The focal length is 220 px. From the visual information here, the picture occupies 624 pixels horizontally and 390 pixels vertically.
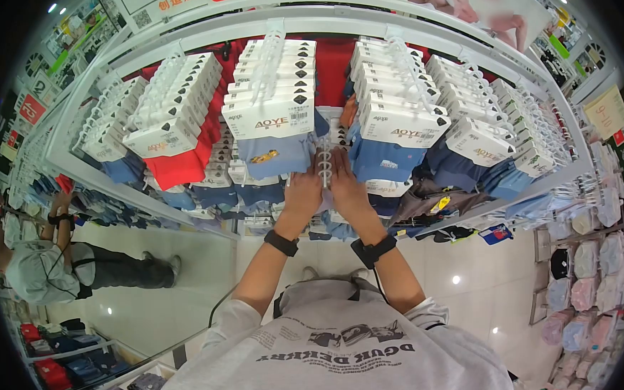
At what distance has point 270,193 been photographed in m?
0.593

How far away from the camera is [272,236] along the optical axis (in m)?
0.420

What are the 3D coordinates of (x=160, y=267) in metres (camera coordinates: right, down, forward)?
(-1.085, 0.492, 1.224)

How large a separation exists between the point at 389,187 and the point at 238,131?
0.368m

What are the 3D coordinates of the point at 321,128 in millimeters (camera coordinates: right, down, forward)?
(18, -136, 437)

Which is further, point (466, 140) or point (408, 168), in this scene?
point (408, 168)

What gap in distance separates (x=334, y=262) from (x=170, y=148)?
1.275 m

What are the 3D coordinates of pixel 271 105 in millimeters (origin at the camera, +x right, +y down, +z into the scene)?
(-51, -114, 258)

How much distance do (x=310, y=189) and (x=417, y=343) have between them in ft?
1.122

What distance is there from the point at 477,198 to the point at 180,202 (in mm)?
973

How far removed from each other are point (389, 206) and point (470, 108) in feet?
1.243

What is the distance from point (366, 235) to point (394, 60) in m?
0.325

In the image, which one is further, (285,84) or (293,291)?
(293,291)

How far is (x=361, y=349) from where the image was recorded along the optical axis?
0.772ft

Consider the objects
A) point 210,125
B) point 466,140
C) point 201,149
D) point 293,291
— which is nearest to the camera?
point 466,140

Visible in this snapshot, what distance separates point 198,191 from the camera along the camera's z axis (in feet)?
1.877

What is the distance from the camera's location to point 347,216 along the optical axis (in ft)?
1.405

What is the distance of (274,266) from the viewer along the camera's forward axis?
386mm

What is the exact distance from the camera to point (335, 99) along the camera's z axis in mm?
514

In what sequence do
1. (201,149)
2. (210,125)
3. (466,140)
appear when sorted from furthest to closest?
1. (210,125)
2. (201,149)
3. (466,140)

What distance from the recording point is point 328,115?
516mm

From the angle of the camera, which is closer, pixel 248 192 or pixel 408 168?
pixel 408 168

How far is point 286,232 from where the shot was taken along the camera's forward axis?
412 mm
